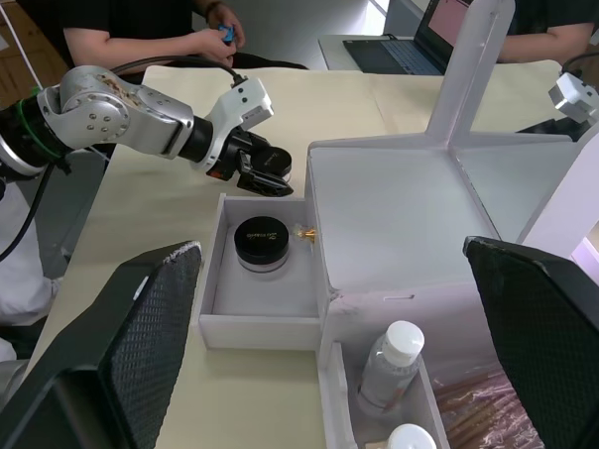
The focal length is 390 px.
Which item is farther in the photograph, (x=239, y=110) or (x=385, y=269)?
(x=239, y=110)

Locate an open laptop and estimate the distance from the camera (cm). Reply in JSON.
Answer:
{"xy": [417, 42], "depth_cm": 117.7}

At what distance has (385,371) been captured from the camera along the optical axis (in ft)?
0.827

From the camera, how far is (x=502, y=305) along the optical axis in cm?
8.6

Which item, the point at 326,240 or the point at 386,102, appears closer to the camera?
the point at 326,240

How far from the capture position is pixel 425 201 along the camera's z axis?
1.039 feet

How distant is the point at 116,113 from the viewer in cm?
33.7

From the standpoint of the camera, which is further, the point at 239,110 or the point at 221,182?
the point at 221,182

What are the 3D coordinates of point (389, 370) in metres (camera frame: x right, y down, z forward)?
(0.057, 0.093, 0.249)

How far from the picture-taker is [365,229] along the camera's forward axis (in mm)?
292

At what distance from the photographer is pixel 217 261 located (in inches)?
14.82

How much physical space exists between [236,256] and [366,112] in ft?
1.176

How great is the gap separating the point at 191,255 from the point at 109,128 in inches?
11.92

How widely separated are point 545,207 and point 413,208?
111 mm

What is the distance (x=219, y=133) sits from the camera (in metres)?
0.398

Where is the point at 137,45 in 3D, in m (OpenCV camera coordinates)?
(-0.364, -0.403, 0.861)

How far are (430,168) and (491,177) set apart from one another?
5.1 centimetres

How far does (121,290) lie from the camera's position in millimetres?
68
